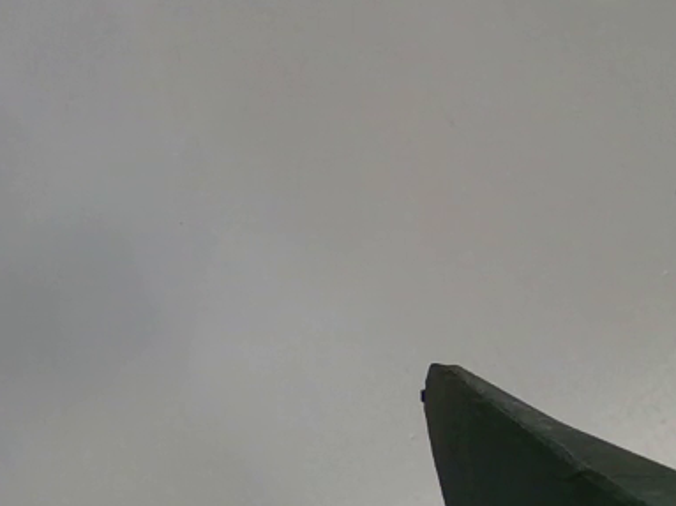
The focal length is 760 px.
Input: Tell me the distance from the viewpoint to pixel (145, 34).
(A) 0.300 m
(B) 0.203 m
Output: A
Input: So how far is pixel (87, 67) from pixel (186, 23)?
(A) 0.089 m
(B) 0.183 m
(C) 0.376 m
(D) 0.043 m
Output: D
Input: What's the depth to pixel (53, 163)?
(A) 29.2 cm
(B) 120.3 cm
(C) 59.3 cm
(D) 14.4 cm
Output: A
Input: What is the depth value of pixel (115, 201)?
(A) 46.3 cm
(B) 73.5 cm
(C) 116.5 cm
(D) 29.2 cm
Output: D
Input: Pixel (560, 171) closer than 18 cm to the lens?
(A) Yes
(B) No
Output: B
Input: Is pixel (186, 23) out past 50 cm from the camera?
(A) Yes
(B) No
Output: B
